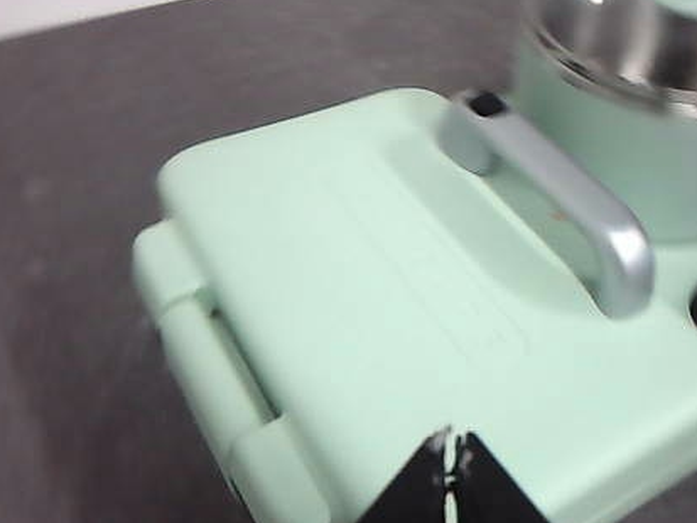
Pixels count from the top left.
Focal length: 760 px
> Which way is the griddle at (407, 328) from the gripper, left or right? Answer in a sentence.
The lateral correction needed for the griddle at (407, 328) is to the left.
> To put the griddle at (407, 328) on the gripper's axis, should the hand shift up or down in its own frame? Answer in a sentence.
In the gripper frame, pointing straight at the griddle at (407, 328) requires the gripper to move down.
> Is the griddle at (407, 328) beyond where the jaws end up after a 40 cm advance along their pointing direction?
no
